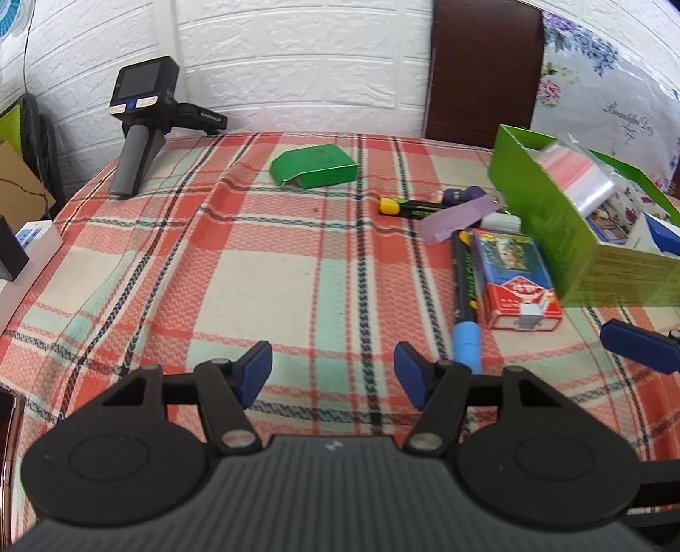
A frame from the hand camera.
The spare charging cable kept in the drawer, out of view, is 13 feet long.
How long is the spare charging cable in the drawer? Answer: The spare charging cable is 13 feet long.
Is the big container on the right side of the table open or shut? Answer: It's open.
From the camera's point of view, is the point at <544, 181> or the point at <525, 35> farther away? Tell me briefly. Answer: The point at <525, 35>.
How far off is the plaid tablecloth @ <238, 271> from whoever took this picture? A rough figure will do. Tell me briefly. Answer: Around 23 cm.
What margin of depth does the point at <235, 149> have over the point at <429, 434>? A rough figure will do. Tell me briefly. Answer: Looks like 32 cm.
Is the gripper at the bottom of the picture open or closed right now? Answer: Open.
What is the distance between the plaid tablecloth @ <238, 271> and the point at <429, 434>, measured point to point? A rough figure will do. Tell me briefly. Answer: Looks like 19 cm.
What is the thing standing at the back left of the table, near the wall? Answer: It's a grey and black handheld device with a handle and a screen on top.
